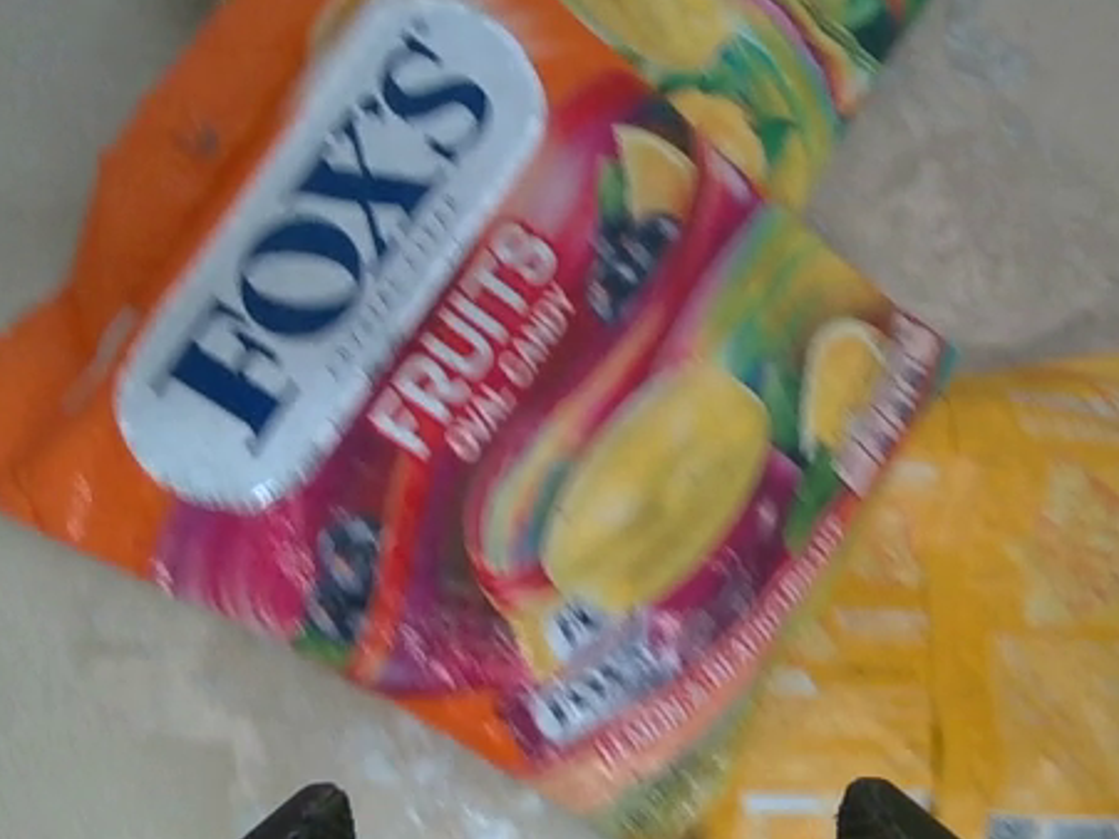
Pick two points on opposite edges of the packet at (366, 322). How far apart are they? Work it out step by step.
Real size ≈ 15.3 cm
Endpoints: (129, 128), (766, 650)
Size in the image = √((766 − 129)² + (650 − 128)²) = 824 px
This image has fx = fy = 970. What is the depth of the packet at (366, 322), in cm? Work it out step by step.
Depth = focal length × real size ÷ size in the image = 970 × 15.3 ÷ 824 = 18.0 cm
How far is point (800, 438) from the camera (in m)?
0.194
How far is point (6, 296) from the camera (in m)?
0.168
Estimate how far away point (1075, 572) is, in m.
0.250
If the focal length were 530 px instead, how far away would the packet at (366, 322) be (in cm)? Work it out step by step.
Depth = focal length × real size ÷ size in the image = 530 × 15.3 ÷ 824 = 9.8 cm
